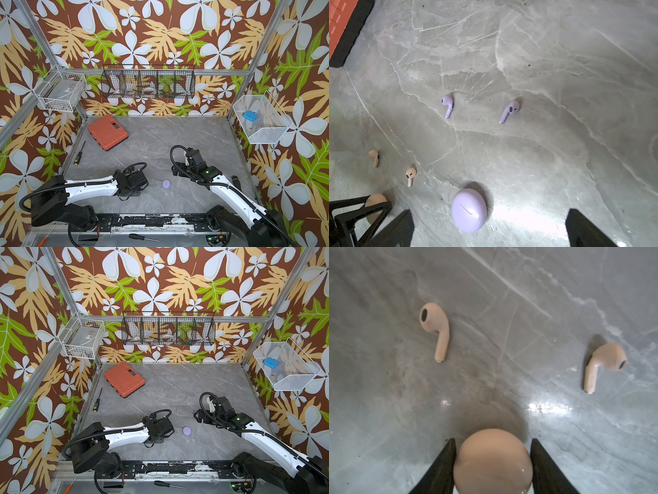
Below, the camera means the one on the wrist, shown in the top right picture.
- farther item, the lavender case @ (x=469, y=209) vs the lavender earbuds @ (x=449, y=102): lavender earbuds
- the lavender case @ (x=469, y=209) real width (cm): 5
- Distance (the lavender earbuds @ (x=449, y=102), the lavender case @ (x=469, y=209)) (cm): 14
